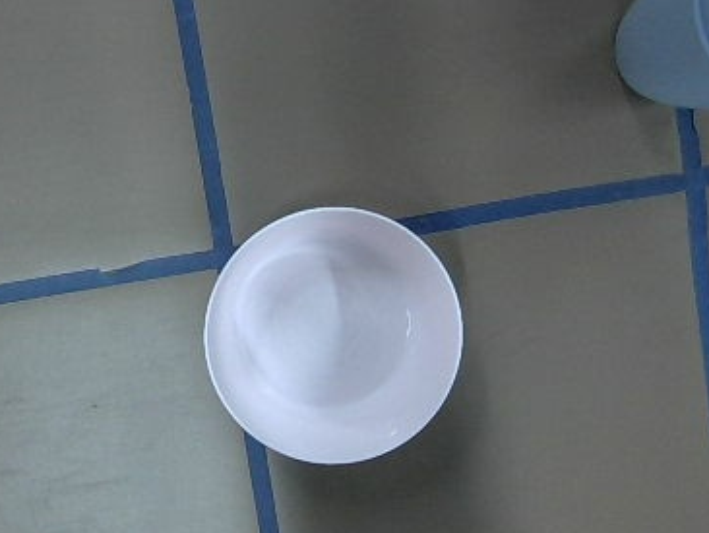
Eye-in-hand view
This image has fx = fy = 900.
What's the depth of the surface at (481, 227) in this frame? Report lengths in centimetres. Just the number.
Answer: 47.2
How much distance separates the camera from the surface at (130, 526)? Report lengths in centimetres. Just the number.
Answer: 46.3
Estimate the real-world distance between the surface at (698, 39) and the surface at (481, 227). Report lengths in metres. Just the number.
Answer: 0.138
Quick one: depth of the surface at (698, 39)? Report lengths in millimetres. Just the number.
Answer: 380
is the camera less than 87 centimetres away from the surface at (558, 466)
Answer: yes
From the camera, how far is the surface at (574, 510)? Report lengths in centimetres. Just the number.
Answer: 48.7
